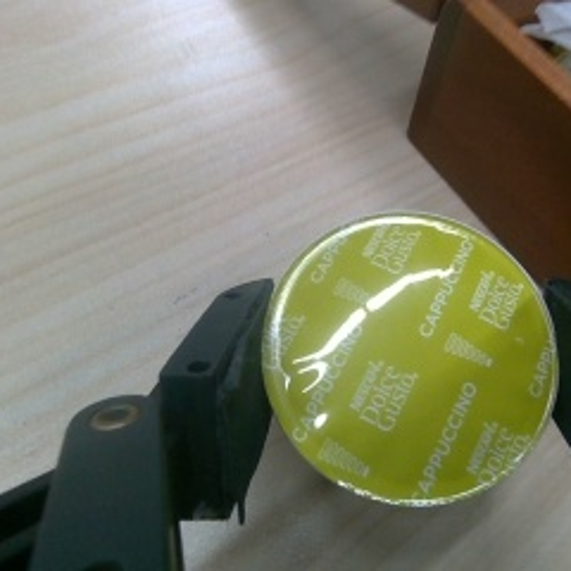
Suppose the yellow coffee pod and a cup placed at the exact middle of the image trade positions. Which way does the cup travel, left or right?
1) right
2) left
1)

Which side of the yellow coffee pod do I nudge, left or right, so it ends up closer to the middle of the image?
1) right
2) left
1)

